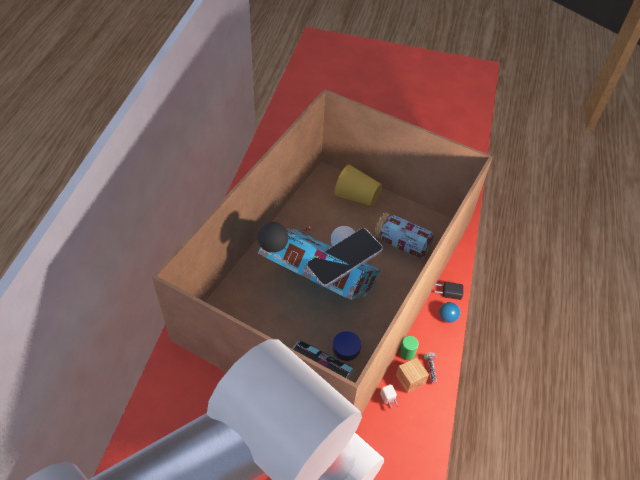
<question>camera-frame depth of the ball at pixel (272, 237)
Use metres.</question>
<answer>1.19m</answer>
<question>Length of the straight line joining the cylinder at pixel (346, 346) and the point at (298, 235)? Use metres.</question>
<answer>0.25m</answer>
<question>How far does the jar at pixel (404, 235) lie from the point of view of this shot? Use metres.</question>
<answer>1.38m</answer>
